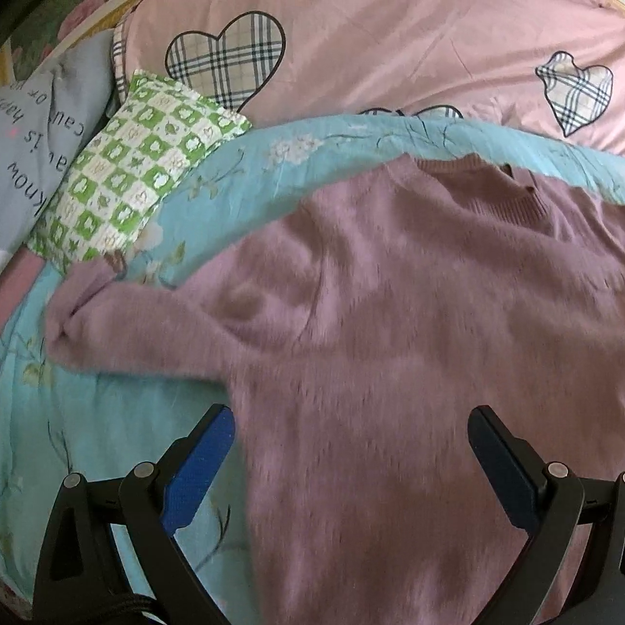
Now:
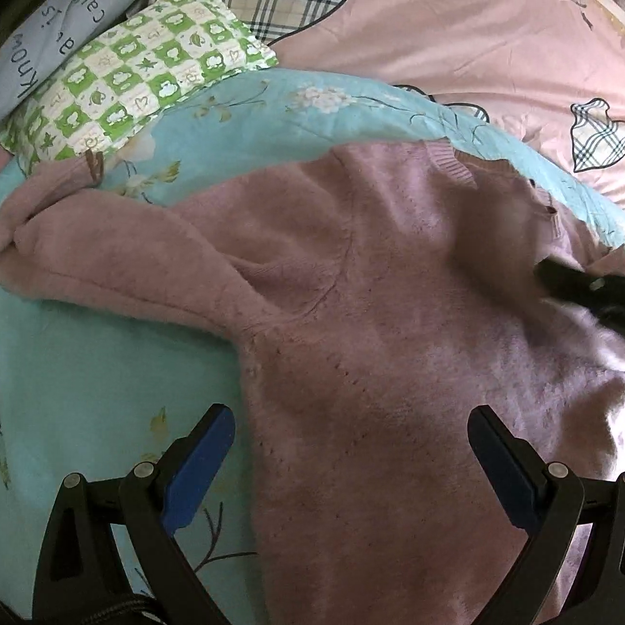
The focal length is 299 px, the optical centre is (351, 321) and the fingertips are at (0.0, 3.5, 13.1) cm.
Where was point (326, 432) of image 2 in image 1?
[300, 445]
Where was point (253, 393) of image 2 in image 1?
[239, 420]
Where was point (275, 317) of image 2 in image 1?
[255, 359]
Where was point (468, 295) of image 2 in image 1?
[442, 303]
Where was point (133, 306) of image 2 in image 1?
[156, 369]
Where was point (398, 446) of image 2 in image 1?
[363, 451]
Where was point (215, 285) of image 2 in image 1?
[207, 343]
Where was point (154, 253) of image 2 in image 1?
[165, 326]
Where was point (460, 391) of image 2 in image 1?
[428, 396]
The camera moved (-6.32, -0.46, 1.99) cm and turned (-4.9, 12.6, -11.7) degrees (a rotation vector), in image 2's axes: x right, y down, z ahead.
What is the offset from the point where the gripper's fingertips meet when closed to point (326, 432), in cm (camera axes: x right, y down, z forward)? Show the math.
Match in image 1: (300, 445)
Lens distortion: small
Corrected for the turn = (300, 445) rotated by (4.9, -12.6, 11.7) degrees = (208, 404)
Disparity in x = 208 − 326 = -118 px
Pixels from centre = 208 − 351 = -143 px
Depth = (focal length × move right − pixels from centre × move ahead) ÷ disparity = (299 × (-6.32) − (-143) × 1.99) ÷ (-118) = (-1889.68 − (-284.57)) ÷ (-118) = -1605.11 ÷ (-118) = 13.6 cm
Right of the camera ≈ -1.2 cm
Down from the camera ≈ 5.3 cm
Offset = (right, down, depth) − fingertips = (-1.2, 5.3, 13.6) − (0.0, 3.5, 13.1) = (-1.2, 1.8, 0.5) cm
Would the fingertips close on that exact spot? no
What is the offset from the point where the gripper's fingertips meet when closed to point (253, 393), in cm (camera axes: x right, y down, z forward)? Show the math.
Match in image 1: (239, 420)
Lens distortion: too large to triangulate
Depth by eye ≈ 12.3 cm
Right of the camera ≈ -4.3 cm
Down from the camera ≈ 3.1 cm
Offset = (right, down, depth) − fingertips = (-4.3, 3.1, 12.3) − (0.0, 3.5, 13.1) = (-4.3, -0.4, -0.8) cm
Would the fingertips close on that exact spot? maybe
